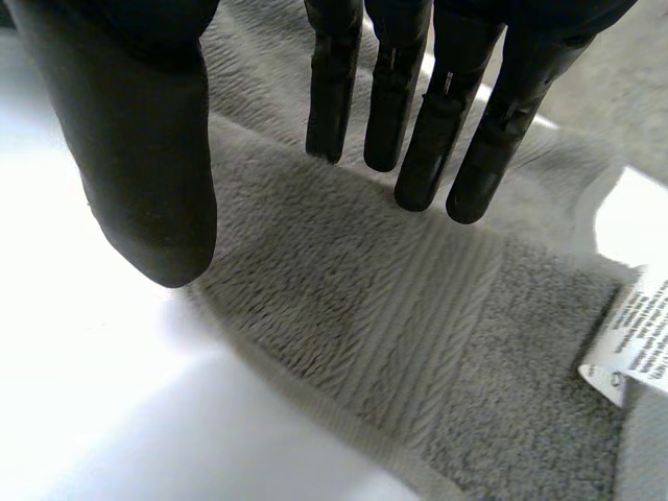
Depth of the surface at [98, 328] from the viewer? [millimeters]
That's 120 mm.
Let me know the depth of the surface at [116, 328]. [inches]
Roughly 4.8 in from the viewpoint.
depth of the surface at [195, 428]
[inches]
Depth: 4.4 in.
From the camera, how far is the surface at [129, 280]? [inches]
About 5.2 in from the camera.
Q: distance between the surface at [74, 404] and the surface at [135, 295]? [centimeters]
~3.5 cm
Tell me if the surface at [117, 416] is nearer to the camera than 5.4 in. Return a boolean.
True
